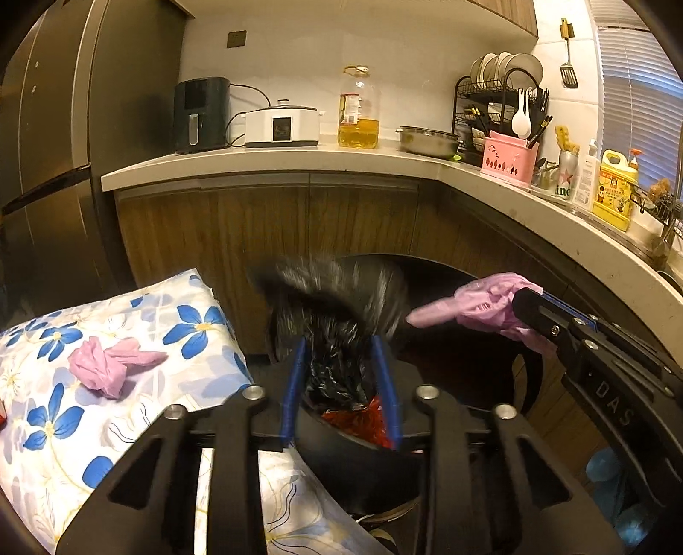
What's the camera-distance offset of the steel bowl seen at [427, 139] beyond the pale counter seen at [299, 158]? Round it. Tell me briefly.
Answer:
0.30 m farther.
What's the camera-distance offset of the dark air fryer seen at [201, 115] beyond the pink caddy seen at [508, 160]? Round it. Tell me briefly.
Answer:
0.17 m farther.
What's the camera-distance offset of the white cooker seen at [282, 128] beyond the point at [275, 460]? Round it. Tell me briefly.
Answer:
0.58 m farther.
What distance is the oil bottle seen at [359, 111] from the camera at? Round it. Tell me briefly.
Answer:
Looks like 0.83 m.
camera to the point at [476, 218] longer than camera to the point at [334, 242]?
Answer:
no
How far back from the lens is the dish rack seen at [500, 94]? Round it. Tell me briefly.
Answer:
Estimated at 0.70 m.
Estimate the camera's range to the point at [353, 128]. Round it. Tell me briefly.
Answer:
About 0.86 m from the camera.
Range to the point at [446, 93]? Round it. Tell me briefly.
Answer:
Depth: 0.97 m.
